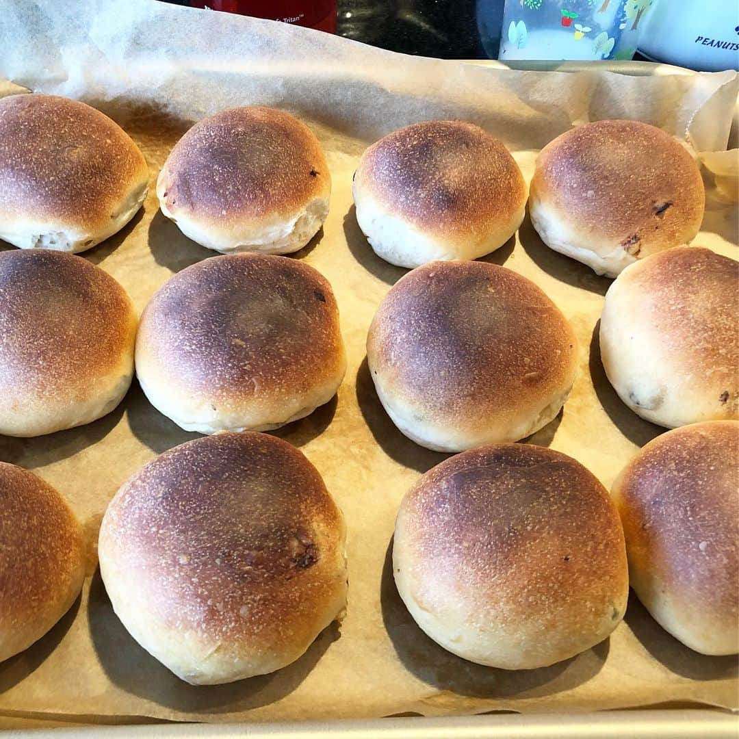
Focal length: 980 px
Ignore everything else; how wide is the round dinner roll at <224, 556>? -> roughly 8.2 cm
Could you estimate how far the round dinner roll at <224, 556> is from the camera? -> 31.1 cm, roughly.
